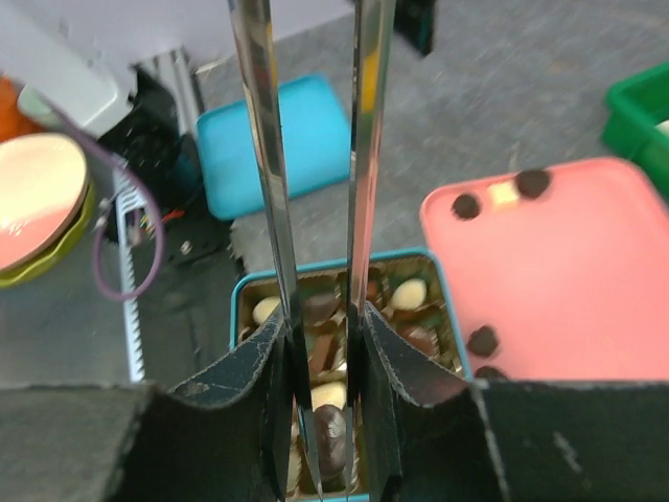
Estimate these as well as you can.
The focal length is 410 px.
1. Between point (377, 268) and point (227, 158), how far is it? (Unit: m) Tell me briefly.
In the real scene, point (227, 158) and point (377, 268) are separated by 0.272 m, point to point.
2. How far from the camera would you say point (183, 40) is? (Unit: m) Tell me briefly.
Point (183, 40) sits 0.656 m from the camera.
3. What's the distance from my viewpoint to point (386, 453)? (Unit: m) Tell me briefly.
The distance between the lens and point (386, 453) is 0.069 m.
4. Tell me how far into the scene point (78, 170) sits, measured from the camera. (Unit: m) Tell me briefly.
Relative to the camera, point (78, 170) sits at a depth of 0.493 m.
